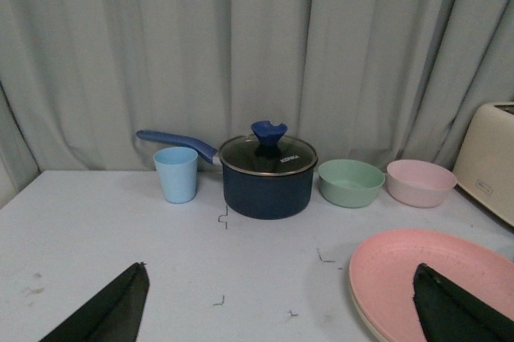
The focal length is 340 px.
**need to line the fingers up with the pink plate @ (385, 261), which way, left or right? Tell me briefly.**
My answer: right.

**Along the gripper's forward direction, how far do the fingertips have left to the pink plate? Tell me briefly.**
About 27.5 centimetres.

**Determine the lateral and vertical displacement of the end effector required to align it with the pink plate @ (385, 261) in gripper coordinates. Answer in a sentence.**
It's 18.6 centimetres right and 24.0 centimetres down in the gripper's frame.

